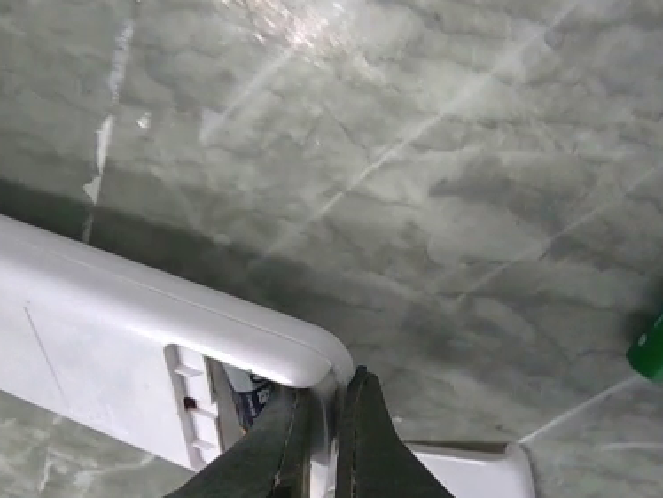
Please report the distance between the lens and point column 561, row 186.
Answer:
0.140 metres
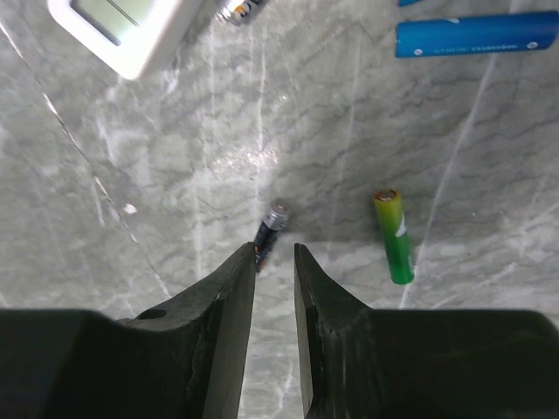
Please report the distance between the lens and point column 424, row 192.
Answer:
0.136 metres
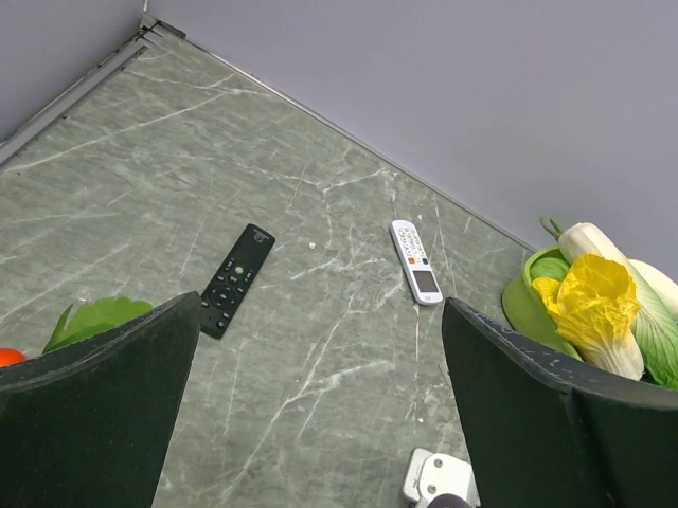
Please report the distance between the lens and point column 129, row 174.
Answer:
0.474 metres
